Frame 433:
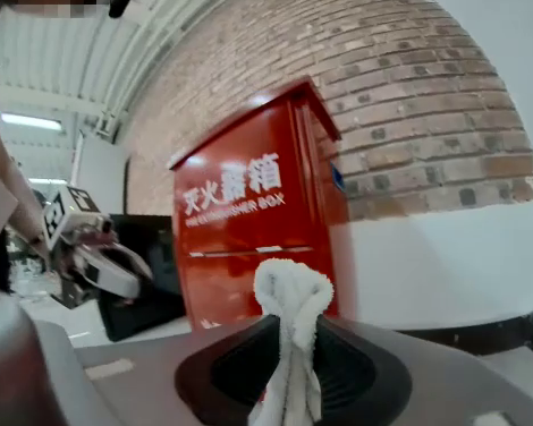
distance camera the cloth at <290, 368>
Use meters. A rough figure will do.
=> 0.07 metres
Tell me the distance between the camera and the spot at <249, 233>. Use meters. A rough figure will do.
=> 0.24 metres
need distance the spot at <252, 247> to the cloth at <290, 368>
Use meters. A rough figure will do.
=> 0.17 metres
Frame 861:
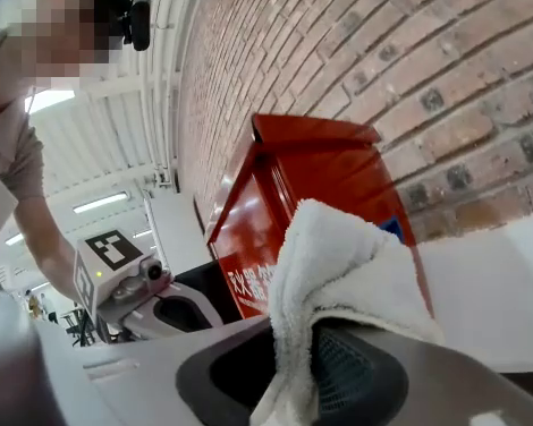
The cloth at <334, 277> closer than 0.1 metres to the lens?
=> yes
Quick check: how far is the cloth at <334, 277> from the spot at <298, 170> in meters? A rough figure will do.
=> 0.08 metres
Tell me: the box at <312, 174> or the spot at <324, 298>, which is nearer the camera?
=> the spot at <324, 298>
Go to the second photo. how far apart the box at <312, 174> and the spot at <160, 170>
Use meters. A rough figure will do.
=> 3.92 metres
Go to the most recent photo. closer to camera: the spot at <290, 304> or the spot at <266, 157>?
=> the spot at <290, 304>
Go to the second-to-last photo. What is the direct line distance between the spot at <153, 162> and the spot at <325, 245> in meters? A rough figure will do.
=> 1.47 metres
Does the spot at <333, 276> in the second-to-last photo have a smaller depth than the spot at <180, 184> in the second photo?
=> yes
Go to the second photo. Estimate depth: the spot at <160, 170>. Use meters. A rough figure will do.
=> 3.28 metres
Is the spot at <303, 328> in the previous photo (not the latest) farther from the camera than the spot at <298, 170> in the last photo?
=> no
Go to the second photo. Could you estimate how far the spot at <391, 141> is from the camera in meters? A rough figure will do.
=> 0.24 metres
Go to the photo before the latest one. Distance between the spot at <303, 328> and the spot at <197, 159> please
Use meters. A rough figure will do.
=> 0.34 metres
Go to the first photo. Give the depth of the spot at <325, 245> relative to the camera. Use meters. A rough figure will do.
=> 0.18 metres
